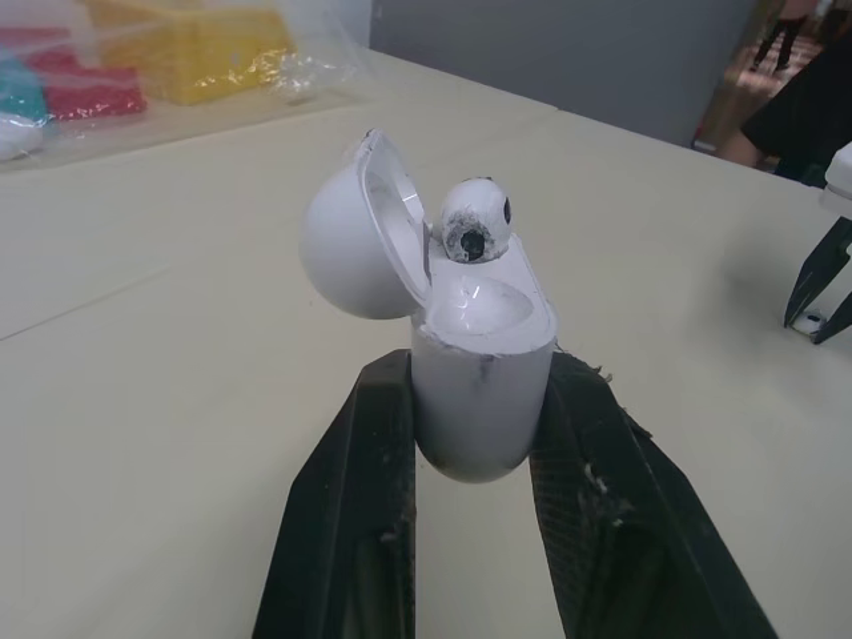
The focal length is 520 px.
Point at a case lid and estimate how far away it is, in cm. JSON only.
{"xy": [365, 233], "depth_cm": 6.5}
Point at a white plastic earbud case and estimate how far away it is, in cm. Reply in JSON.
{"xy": [483, 320], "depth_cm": 7.0}
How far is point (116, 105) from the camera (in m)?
0.418
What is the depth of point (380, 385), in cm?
7.4
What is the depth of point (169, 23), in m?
0.458
